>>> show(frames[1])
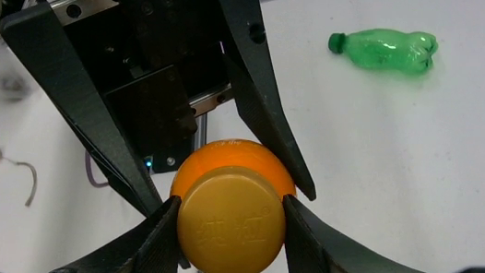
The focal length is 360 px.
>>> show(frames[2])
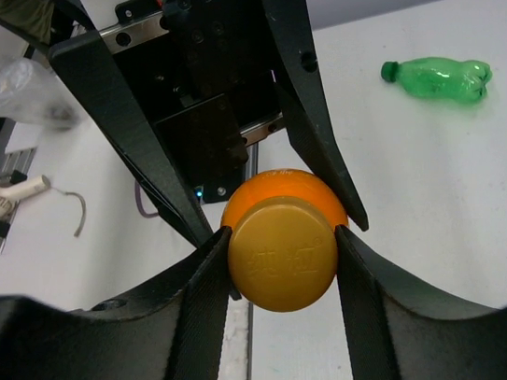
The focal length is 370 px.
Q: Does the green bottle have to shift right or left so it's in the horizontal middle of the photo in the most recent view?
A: left
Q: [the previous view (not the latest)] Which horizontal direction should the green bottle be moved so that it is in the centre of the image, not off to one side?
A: left
